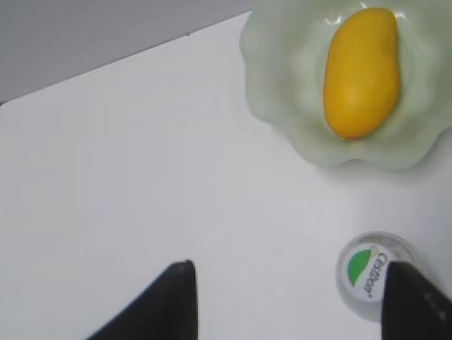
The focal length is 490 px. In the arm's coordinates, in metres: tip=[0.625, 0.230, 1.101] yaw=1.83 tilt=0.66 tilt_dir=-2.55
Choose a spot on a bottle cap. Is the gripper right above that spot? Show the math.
Bottle cap: pixel (368, 274)
Spot straight below the gripper: (350, 293)
Error right in the image: about 0.010 m
Error up in the image: about 0.010 m
Image right, in the arm's axes = (cos(yaw), sin(yaw)) = (cos(1.83), sin(1.83)) = (-0.256, 0.967)
Image up, in the arm's axes = (-sin(yaw), cos(yaw)) = (-0.967, -0.256)
Move = error right * image right + error up * image up = 0.010 * (-0.256, 0.967) + 0.010 * (-0.967, -0.256) = (-0.012, 0.007) m
New position = tip + move = (0.625, 0.230) + (-0.012, 0.007) = (0.613, 0.237) m
Distance to move = sqrt((-0.012)^2 + 0.007^2) = 0.014 m
Lined up (within 0.02 m)? 0.014 < 0.02, so yes
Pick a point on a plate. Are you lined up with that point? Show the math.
Plate: pixel (277, 55)
Spot straight below the gripper: (350, 293)
Error right in the image: about -0.077 m
Error up in the image: about 0.216 m
Image right, in the arm's axes = (cos(yaw), sin(yaw)) = (cos(1.83), sin(1.83)) = (-0.256, 0.967)
Image up, in the arm's axes = (-sin(yaw), cos(yaw)) = (-0.967, -0.256)
Move = error right * image right + error up * image up = -0.077 * (-0.256, 0.967) + 0.216 * (-0.967, -0.256) = (-0.189, -0.130) m
New position = tip + move = (0.625, 0.230) + (-0.189, -0.130) = (0.436, 0.100) m
Distance to move = sqrt((-0.189)^2 + (-0.130)^2) = 0.229 m
Lined up (within 0.02 m)? 0.229 >= 0.02, so no
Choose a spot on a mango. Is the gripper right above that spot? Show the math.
Mango: pixel (361, 68)
Spot straight below the gripper: (350, 293)
Error right in the image: about 0.002 m
Error up in the image: about 0.184 m
Image right, in the arm's axes = (cos(yaw), sin(yaw)) = (cos(1.83), sin(1.83)) = (-0.256, 0.967)
Image up, in the arm's axes = (-sin(yaw), cos(yaw)) = (-0.967, -0.256)
Move = error right * image right + error up * image up = 0.002 * (-0.256, 0.967) + 0.184 * (-0.967, -0.256) = (-0.178, -0.045) m
New position = tip + move = (0.625, 0.230) + (-0.178, -0.045) = (0.447, 0.185) m
Distance to move = sqrt((-0.178)^2 + (-0.045)^2) = 0.184 m
Lined up (within 0.02 m)? 0.184 >= 0.02, so no
